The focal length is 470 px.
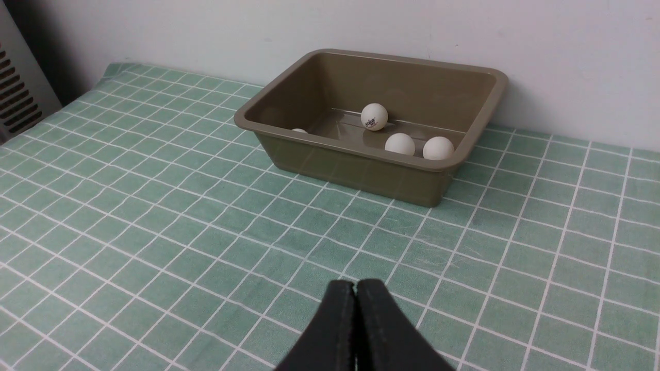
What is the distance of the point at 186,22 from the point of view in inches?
34.67

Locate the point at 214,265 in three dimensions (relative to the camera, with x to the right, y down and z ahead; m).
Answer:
(-0.145, 0.083, 0.541)

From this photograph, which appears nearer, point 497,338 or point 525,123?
point 497,338

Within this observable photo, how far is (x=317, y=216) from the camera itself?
0.59m

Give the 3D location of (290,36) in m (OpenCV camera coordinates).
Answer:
(-0.084, -0.263, 0.784)

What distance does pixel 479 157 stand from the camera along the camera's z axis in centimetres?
64.1

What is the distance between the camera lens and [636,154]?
60.8 centimetres

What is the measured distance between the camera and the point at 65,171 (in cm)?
72.8

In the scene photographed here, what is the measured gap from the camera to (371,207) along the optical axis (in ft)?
1.93

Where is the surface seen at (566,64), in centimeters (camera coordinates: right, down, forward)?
(28.7, -16.4, 59.6)

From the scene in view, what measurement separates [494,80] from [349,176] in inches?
9.04

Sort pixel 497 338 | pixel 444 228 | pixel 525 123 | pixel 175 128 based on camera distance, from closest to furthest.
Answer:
pixel 497 338
pixel 444 228
pixel 525 123
pixel 175 128

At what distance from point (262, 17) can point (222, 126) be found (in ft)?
0.64

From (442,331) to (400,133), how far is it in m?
0.34

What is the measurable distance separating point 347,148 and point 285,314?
0.20 metres

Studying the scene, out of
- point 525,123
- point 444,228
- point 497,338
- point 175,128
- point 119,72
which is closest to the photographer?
point 497,338

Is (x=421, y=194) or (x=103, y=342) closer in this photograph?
(x=103, y=342)

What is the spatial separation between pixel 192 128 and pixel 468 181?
0.46 meters

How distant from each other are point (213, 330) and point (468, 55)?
1.590 ft

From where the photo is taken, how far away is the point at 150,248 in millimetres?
576

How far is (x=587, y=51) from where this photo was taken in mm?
574

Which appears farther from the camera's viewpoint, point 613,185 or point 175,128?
point 175,128

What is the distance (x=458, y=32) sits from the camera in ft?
2.10
